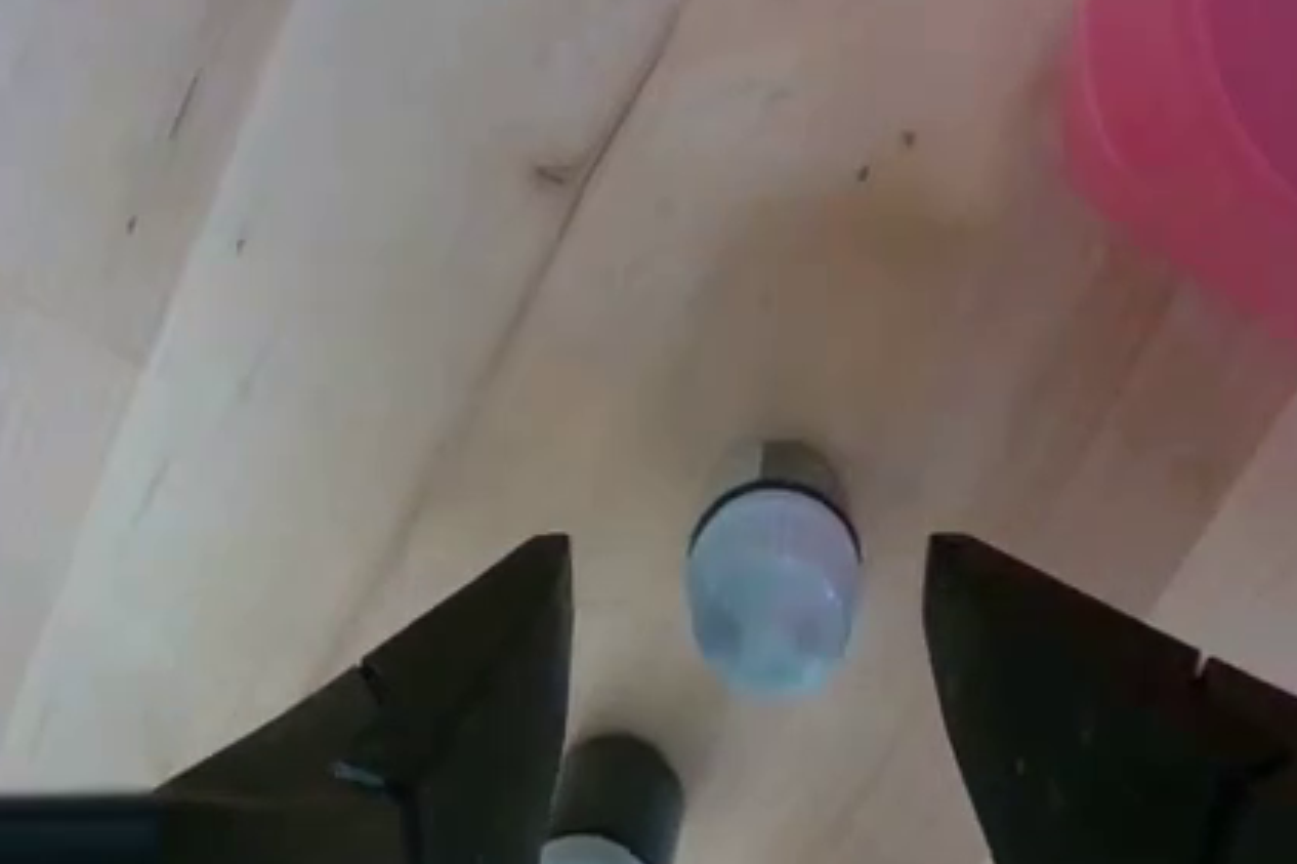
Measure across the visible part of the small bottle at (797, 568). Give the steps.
Real size ≈ 1.6 cm
Edge pixels: (689, 568), (859, 568)
Size in pixels = 859 − 689 = 170 px
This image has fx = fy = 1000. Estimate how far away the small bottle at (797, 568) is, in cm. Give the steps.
Depth = focal length × real size / size in pixels = 1000 × 1.6 / 170 = 9.4 cm
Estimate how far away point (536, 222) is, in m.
0.128
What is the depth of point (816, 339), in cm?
12.6
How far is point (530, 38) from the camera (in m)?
0.125
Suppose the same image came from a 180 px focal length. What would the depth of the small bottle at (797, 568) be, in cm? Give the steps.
Depth = focal length × real size / size in pixels = 180 × 1.6 / 170 = 1.7 cm
